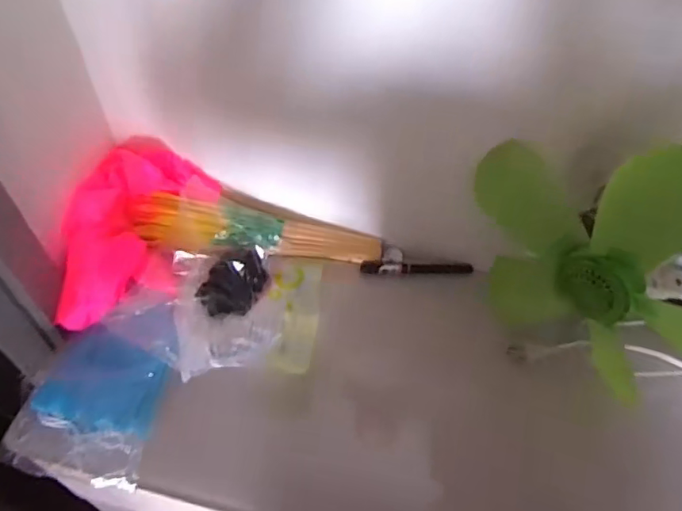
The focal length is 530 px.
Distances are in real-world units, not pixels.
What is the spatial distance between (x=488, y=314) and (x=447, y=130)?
0.833 ft

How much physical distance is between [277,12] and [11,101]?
256 mm

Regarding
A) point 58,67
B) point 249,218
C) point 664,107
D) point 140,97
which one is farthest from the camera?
point 249,218

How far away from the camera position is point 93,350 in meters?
0.554

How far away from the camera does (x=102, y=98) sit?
596 millimetres

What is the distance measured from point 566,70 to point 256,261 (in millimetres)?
378

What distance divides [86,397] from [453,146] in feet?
1.487

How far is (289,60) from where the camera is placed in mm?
505

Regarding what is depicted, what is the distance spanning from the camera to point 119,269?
571mm

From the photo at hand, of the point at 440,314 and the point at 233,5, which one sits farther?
the point at 440,314

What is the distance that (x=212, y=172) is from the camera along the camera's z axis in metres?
0.659

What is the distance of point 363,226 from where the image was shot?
0.657 m

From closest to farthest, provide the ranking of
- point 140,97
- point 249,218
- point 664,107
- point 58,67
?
point 664,107
point 58,67
point 140,97
point 249,218

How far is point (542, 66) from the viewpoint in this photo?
45.1 cm

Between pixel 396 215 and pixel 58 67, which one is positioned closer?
pixel 58 67

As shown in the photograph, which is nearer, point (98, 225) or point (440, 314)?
point (98, 225)

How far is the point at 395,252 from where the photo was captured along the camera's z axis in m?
0.656

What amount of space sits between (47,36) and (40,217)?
17.8 cm

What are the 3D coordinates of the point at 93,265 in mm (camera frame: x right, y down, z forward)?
(-266, 11, 562)

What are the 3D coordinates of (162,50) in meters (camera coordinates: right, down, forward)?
(-0.176, -0.204, 0.520)

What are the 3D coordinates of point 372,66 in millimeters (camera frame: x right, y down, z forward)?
(30, -181, 503)

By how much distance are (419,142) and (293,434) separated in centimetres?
40.0

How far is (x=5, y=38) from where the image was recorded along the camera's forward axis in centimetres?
45.8
